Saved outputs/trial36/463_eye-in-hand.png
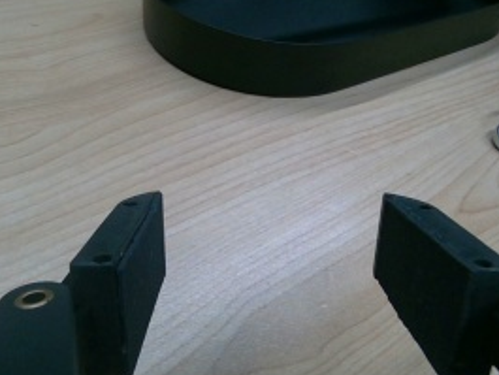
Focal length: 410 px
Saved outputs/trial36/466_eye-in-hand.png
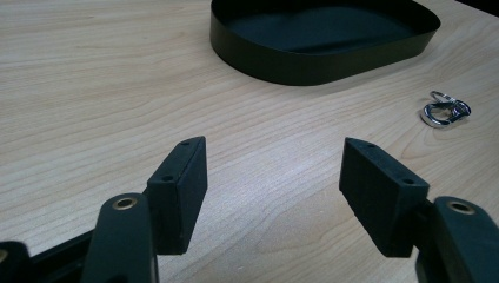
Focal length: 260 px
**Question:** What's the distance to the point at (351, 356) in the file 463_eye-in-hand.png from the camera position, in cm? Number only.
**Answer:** 13.1

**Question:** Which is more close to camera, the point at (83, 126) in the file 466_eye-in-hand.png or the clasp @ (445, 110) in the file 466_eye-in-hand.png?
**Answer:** point at (83, 126) in the file 466_eye-in-hand.png

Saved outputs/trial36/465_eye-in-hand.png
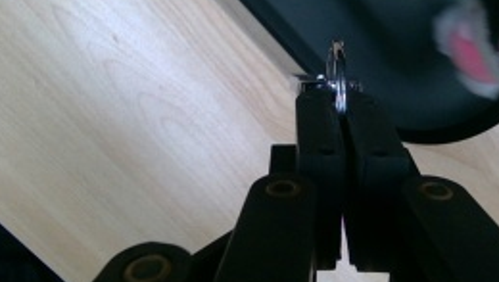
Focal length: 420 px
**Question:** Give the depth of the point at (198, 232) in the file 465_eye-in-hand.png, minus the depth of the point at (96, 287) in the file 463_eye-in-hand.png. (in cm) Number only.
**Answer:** 23.2

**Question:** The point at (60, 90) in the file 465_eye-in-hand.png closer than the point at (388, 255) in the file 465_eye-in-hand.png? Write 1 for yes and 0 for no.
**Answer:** 0

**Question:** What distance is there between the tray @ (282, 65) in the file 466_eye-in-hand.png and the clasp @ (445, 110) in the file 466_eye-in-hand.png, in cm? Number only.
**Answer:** 15.6

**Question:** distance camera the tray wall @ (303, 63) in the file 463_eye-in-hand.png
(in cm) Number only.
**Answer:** 20.9

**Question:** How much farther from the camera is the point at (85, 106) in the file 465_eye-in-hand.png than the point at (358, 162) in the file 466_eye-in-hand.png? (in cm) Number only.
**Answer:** 19.9

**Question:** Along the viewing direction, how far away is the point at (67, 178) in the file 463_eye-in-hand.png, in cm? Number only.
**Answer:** 16.3

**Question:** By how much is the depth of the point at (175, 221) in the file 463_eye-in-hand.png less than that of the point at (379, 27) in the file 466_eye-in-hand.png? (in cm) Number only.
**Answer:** 18.7

